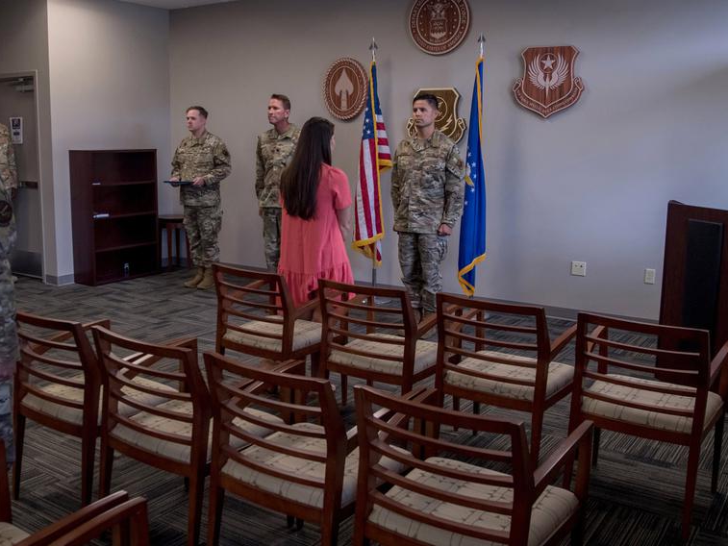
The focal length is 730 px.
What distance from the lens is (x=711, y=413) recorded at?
8.76 feet

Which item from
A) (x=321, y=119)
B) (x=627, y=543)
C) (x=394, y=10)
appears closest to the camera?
(x=627, y=543)

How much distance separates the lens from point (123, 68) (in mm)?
7583

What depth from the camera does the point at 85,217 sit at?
7.15m

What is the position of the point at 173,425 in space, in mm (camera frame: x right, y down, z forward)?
(-646, 518, 2511)

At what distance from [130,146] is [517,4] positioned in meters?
4.20

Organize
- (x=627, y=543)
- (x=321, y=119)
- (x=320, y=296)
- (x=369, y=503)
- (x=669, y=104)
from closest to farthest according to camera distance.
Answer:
(x=369, y=503)
(x=627, y=543)
(x=320, y=296)
(x=321, y=119)
(x=669, y=104)

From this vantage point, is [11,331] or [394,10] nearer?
[11,331]

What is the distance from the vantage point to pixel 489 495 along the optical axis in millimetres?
2001

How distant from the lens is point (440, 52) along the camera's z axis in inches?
246

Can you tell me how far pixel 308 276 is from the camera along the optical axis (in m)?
3.99

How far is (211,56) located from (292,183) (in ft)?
14.5

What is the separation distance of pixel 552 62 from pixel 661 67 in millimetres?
821

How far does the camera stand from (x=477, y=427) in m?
1.72

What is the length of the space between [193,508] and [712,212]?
2.85 metres

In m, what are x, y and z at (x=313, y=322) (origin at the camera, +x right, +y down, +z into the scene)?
(-0.26, 0.26, 3.84)

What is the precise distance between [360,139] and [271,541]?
15.8 ft

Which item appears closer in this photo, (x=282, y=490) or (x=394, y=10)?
(x=282, y=490)

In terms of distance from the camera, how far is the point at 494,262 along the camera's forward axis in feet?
20.5

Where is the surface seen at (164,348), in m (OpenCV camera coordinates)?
(-0.61, 0.23, 2.26)

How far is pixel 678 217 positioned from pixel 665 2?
228cm

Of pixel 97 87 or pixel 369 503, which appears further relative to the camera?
pixel 97 87

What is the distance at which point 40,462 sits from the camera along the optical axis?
324 cm
